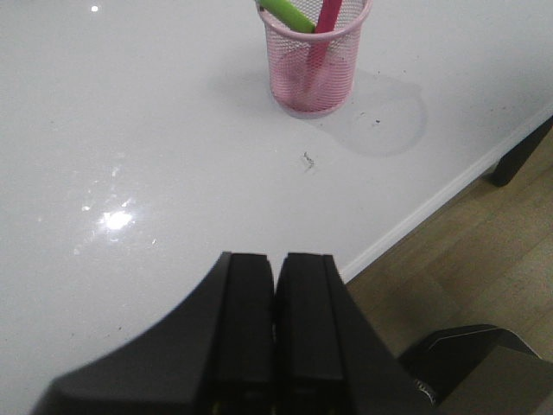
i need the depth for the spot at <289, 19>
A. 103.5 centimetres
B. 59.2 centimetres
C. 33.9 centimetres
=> C
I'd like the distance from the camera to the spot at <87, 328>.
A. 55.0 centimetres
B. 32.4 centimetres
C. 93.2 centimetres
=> B
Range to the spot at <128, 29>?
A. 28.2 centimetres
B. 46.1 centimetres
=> B
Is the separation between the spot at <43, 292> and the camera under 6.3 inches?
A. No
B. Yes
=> A
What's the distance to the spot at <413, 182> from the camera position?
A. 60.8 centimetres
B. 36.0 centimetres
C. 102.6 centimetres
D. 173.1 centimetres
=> B
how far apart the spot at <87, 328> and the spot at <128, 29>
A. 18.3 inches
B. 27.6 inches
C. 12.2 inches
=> C
